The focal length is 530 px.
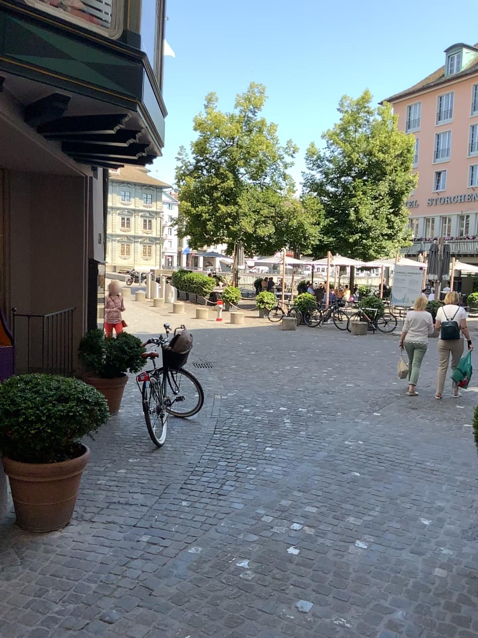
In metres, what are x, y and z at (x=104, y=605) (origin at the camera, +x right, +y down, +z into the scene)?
(-0.69, 1.47, 2.71)

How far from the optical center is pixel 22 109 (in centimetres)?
424

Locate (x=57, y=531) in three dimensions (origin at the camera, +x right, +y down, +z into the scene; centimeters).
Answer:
(-120, 140, 349)

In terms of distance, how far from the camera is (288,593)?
9.45ft

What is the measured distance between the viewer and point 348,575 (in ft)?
10.1

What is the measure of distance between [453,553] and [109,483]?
2.61m

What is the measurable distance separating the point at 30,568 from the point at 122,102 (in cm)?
344

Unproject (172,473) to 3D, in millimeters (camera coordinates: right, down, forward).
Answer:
(-597, 1366, 4641)

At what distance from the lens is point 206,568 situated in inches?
122

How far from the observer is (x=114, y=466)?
475cm

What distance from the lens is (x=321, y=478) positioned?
4.61 meters

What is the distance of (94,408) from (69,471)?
43 cm

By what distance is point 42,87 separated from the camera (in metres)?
3.88

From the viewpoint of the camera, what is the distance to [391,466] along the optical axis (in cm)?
498

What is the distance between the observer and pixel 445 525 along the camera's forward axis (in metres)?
3.77

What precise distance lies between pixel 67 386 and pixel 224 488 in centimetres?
158
